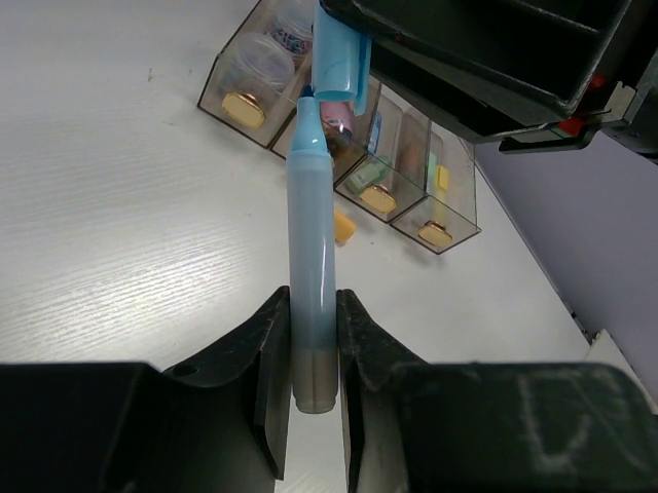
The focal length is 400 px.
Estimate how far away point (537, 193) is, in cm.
65.2
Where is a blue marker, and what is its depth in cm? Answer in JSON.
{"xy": [309, 158], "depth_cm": 12.1}
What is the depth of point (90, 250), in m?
0.275
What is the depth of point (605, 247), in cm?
60.8
